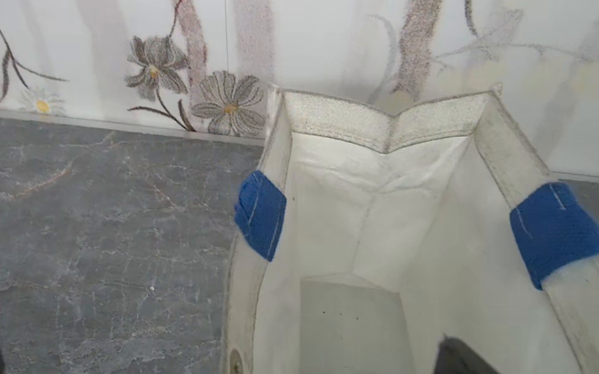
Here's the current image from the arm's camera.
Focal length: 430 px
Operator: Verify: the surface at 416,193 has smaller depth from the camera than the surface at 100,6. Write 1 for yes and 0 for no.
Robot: 1
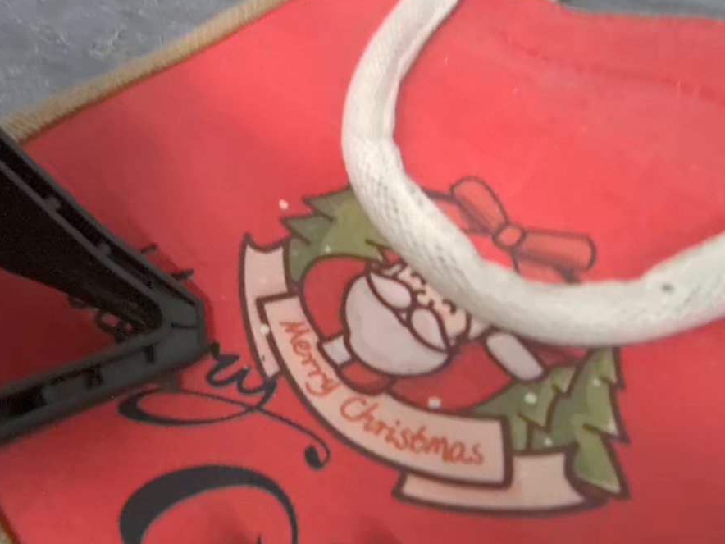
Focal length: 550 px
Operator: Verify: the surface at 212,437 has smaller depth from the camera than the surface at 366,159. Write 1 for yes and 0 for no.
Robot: 1
